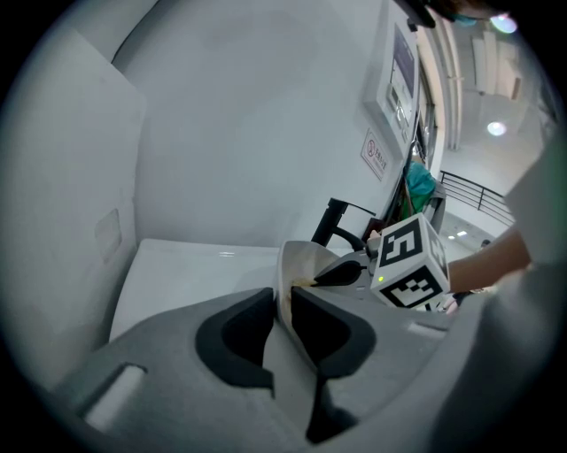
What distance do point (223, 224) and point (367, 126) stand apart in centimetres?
56.3

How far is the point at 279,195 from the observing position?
313 mm

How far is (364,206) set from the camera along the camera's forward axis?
0.547 metres

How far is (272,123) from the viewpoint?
233 millimetres

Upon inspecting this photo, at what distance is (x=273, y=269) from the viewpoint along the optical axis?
0.905 ft

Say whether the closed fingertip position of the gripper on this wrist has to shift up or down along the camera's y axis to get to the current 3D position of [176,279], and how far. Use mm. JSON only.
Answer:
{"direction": "down", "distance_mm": 22}

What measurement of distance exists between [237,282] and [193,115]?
0.943ft

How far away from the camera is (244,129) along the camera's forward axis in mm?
213

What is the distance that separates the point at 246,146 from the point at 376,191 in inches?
23.86

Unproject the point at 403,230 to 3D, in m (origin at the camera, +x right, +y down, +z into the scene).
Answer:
(0.138, 0.007, 0.123)

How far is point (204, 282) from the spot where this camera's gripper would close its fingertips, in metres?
0.138

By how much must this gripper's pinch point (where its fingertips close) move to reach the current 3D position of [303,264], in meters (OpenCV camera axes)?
(0.030, 0.024, 0.137)

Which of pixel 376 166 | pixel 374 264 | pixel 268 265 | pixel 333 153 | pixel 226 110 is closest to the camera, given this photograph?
pixel 374 264

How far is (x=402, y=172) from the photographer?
0.565 m

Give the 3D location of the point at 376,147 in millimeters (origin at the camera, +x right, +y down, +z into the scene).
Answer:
(380, -318, 439)

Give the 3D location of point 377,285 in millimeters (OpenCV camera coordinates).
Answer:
(86, 56, 102)

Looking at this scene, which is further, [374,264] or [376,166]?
[376,166]

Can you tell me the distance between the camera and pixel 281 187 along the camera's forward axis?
30.6 centimetres

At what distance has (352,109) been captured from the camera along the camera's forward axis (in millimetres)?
311

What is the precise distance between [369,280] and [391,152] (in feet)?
2.302

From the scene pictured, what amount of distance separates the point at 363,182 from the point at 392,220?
1.061 feet

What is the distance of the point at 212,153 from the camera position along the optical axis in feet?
0.670

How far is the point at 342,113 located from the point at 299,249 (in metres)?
0.399

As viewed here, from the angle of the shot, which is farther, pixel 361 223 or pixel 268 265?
pixel 361 223

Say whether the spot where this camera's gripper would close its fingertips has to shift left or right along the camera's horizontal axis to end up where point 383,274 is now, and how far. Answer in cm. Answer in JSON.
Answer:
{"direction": "right", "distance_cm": 8.6}

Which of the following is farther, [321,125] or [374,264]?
[321,125]

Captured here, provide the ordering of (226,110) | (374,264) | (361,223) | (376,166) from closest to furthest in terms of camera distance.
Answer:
(374,264) → (226,110) → (376,166) → (361,223)
